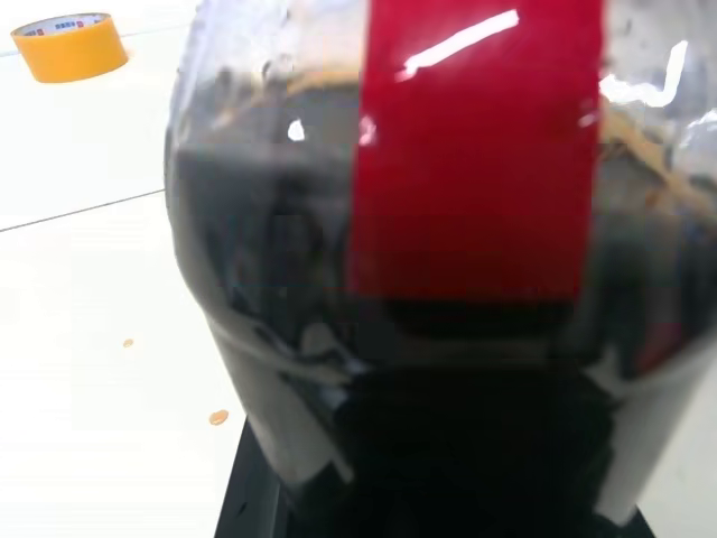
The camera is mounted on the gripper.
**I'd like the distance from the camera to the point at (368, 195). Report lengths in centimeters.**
9.8 cm

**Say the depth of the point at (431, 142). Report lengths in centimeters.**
10.3 cm

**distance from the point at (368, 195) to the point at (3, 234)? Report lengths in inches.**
9.2 in

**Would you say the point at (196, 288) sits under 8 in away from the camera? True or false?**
True

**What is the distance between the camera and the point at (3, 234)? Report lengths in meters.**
0.232 m

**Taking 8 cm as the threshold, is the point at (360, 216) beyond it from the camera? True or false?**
True

